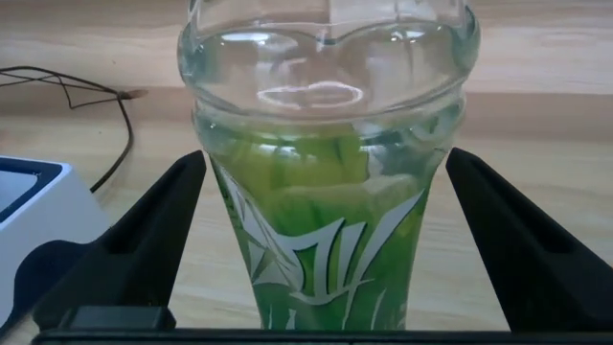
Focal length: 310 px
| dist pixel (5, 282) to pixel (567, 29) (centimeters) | 59.4 |
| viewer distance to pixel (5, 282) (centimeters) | 18.8 |
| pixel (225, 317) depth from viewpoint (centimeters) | 19.7 |
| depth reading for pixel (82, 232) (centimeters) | 23.6 |
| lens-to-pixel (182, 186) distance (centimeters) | 9.9 |
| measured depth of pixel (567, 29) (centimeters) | 38.2 |
